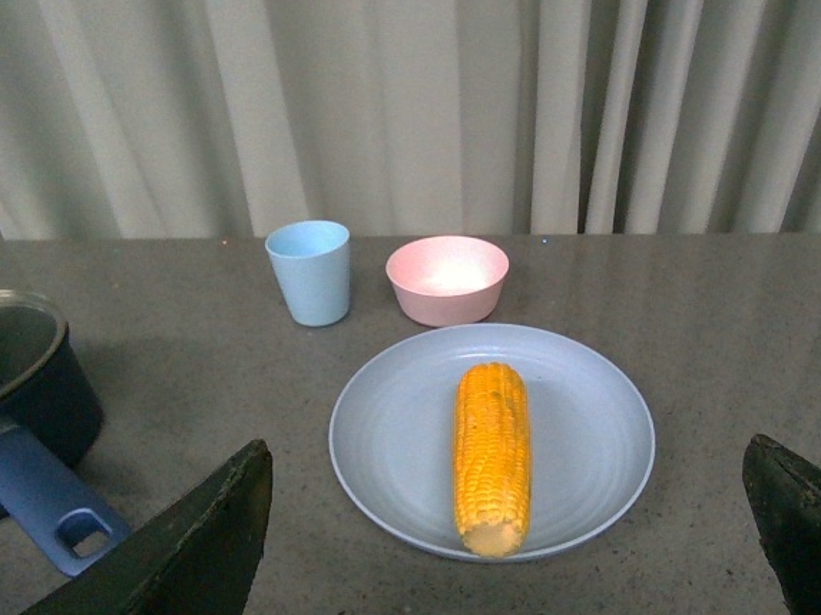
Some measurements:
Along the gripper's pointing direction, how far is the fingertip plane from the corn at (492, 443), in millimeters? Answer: 182 millimeters
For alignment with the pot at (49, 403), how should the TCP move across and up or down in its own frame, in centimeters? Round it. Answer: 28 centimeters left, 16 centimeters down
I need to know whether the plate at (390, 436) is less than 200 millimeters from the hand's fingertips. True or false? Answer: false
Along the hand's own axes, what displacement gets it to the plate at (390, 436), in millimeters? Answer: 59 millimeters left, 210 millimeters down, 245 millimeters forward
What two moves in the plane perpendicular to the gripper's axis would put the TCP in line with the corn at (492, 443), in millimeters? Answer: 11 millimeters right, 161 millimeters down
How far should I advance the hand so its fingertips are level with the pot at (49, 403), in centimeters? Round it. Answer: 22 centimeters
